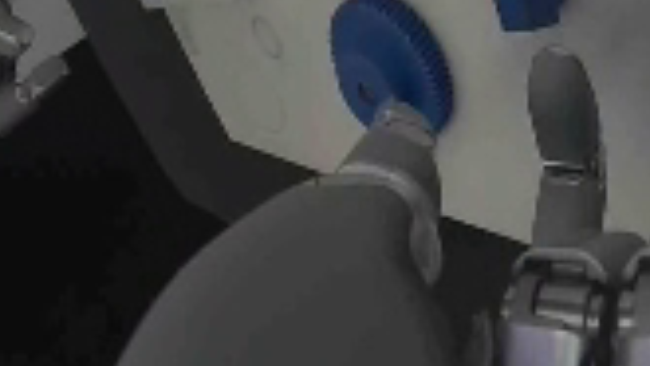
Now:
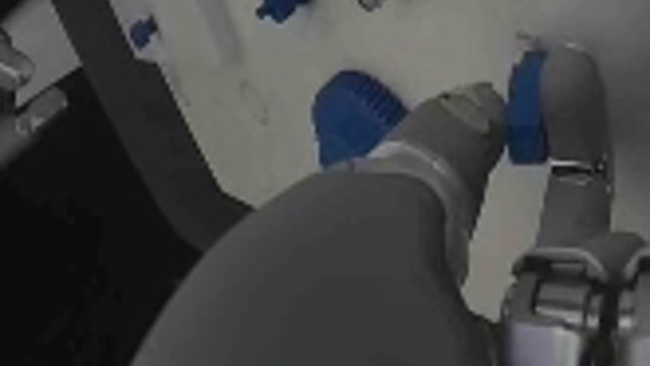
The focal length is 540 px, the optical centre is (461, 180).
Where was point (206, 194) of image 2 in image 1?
[213, 146]
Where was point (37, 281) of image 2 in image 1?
[42, 254]
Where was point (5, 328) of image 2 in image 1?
[12, 303]
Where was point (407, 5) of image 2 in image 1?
out of view
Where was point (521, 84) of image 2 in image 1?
out of view
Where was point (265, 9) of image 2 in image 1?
out of view
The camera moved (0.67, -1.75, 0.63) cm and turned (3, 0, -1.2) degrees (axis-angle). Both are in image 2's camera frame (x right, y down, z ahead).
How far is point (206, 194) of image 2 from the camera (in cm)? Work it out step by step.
Same point in image 1: (213, 146)
Lens distortion: too large to triangulate
Estimated depth ≈ 46.1 cm
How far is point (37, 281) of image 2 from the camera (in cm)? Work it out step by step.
Same point in image 1: (42, 254)
Lens distortion: too large to triangulate
Estimated depth ≈ 112.0 cm
